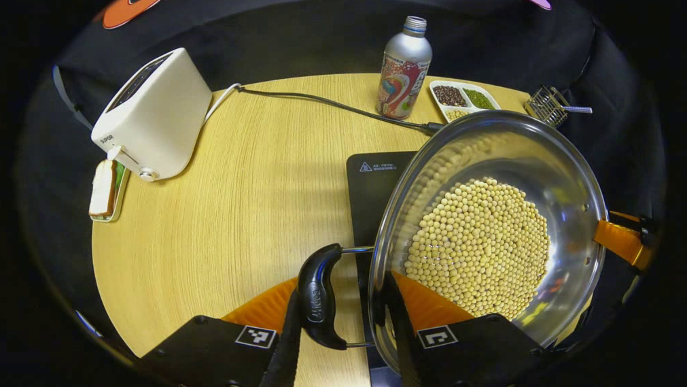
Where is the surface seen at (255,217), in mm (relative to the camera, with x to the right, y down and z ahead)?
(-114, 36, 265)

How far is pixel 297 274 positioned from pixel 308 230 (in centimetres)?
6.3

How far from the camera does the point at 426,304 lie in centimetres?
9.6

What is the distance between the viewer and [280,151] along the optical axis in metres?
0.306

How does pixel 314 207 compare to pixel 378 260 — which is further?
pixel 314 207

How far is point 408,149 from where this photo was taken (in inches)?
12.19

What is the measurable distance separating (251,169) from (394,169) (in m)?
0.201

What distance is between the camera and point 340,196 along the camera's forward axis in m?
0.278

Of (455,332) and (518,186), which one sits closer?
(455,332)

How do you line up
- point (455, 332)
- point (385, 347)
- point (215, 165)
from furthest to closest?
point (215, 165) → point (385, 347) → point (455, 332)

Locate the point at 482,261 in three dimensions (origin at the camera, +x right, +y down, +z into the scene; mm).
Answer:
(144, 82, 183)

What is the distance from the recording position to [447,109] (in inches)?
13.25

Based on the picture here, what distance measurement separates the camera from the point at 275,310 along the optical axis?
9.7cm

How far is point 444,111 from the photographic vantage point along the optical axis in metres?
0.334

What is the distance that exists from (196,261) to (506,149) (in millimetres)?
416

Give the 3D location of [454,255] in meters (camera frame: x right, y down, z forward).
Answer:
(0.108, 0.070, 0.187)

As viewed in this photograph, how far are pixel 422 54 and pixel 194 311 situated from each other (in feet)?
1.599

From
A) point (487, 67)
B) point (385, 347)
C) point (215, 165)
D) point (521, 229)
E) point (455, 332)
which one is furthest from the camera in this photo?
point (487, 67)

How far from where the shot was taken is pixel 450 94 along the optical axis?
35.5 cm

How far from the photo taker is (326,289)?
121 millimetres

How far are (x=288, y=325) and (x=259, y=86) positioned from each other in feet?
1.516

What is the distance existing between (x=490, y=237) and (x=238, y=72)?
1.926 ft
